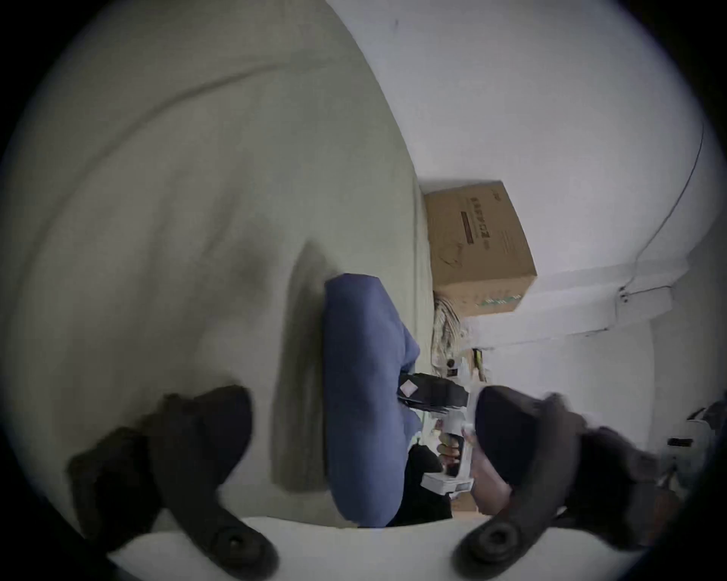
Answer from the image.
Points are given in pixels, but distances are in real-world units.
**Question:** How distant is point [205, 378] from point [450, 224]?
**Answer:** Approx. 1143 mm

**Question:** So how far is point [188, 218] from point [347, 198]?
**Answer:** Approx. 174 mm

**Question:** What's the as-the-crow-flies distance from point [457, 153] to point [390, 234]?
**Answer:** Approx. 901 mm

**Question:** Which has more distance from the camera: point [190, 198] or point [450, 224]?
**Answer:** Point [450, 224]

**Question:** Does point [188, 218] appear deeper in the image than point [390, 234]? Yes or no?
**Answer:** No

